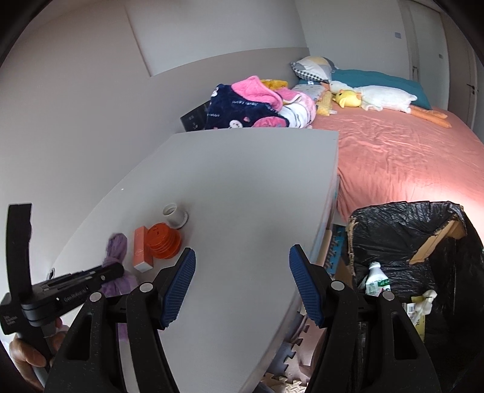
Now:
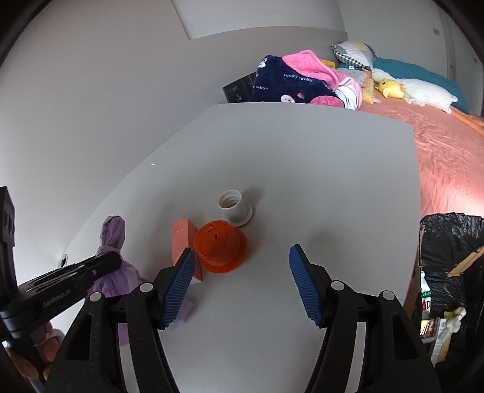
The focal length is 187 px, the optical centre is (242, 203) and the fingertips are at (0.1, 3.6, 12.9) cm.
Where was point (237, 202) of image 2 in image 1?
[173, 210]
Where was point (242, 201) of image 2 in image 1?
[178, 209]
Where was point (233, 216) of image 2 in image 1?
[172, 220]
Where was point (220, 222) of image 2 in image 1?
[160, 223]
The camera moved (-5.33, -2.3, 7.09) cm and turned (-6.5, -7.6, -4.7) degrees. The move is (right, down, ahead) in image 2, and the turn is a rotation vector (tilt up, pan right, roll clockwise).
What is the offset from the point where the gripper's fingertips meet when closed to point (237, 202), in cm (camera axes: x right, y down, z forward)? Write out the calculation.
Match in image 1: (173, 210)
Lens distortion: too large to triangulate
Depth: about 18.1 cm
Right of the camera = (x - centre x) * depth / focal length = (237 - 242) * 18.1 / 187 = -0.5 cm
Down from the camera = (y - centre y) * depth / focal length = (202 - 203) * 18.1 / 187 = -0.1 cm
Offset = (right, down, depth) - fingertips = (-0.5, -0.1, 18.1) - (0.1, 3.6, 12.9) = (-0.6, -3.7, 5.2) cm
Is that point where the fingertips would close? no
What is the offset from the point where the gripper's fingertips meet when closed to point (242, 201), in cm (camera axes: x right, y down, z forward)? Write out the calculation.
Match in image 1: (178, 209)
Lens distortion: too large to triangulate
Depth: about 17.4 cm
Right of the camera = (x - centre x) * depth / focal length = (242 - 242) * 17.4 / 187 = 0.0 cm
Down from the camera = (y - centre y) * depth / focal length = (201 - 203) * 17.4 / 187 = -0.2 cm
Offset = (right, down, depth) - fingertips = (0.0, -0.2, 17.4) - (0.1, 3.6, 12.9) = (-0.1, -3.8, 4.5) cm
Is that point where the fingertips would close? no
